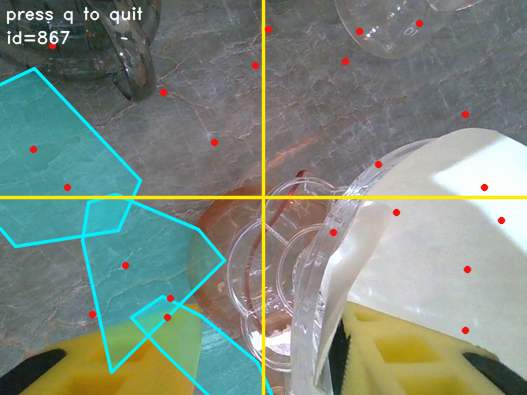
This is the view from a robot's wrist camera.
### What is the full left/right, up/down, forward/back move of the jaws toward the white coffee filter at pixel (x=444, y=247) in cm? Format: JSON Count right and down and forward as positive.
{"right_cm": 6.6, "down_cm": -0.4, "forward_cm": 3.0}

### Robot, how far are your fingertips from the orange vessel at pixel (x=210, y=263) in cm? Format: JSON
{"result_cm": 14.3}

